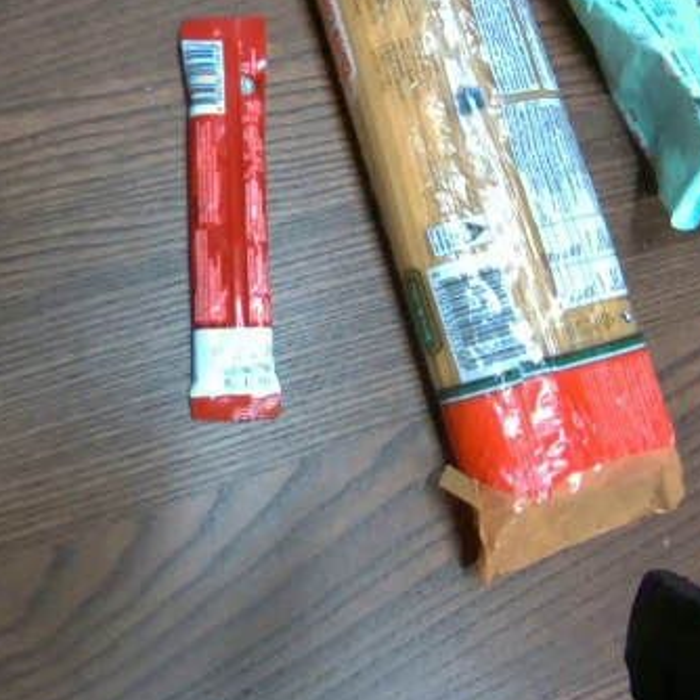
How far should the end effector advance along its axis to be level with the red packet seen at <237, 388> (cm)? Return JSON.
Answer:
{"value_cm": 15.0}
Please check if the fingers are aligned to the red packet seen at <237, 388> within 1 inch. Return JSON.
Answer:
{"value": false}
